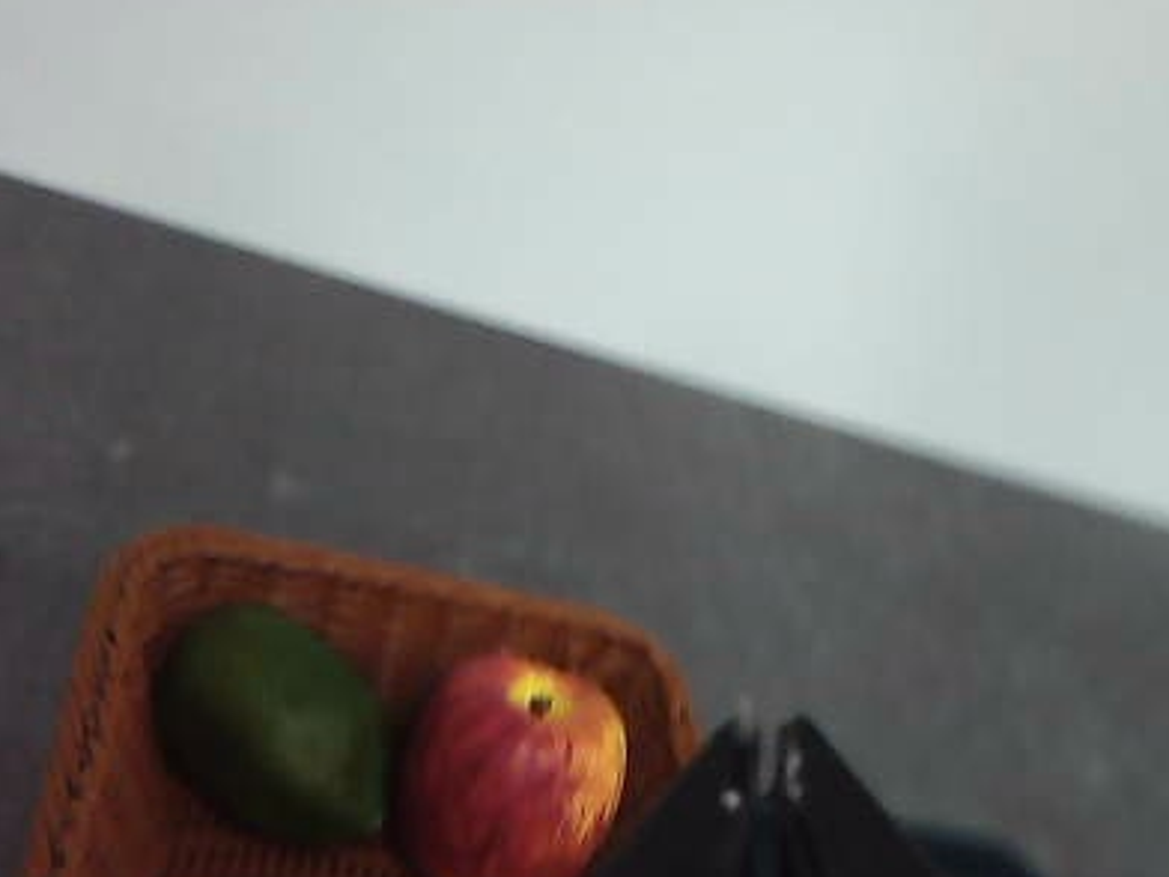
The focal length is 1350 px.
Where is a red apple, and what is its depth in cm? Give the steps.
Position in the image: (517, 750)
Endpoints: (409, 751), (613, 819)
Size in pixels = √((613 - 409)² + (819 - 751)²) = 215 px
Physical size ≈ 6.7 cm
Distance from the camera = focal length × physical size / size in pixels = 1350 × 6.7 / 215 = 42.1 cm
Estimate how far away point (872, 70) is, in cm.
74.8
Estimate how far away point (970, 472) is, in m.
0.928
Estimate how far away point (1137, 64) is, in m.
0.781
